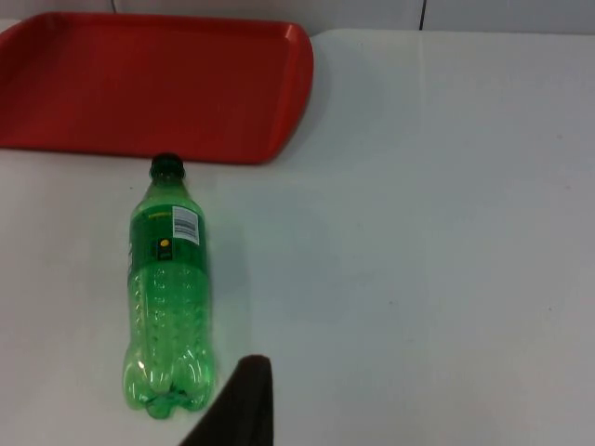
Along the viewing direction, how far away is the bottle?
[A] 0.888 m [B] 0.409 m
[B]
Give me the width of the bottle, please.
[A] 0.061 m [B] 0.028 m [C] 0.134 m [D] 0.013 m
[A]
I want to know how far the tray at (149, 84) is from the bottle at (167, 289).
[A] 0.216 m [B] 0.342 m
[B]
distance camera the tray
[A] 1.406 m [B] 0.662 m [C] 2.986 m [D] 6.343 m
[B]
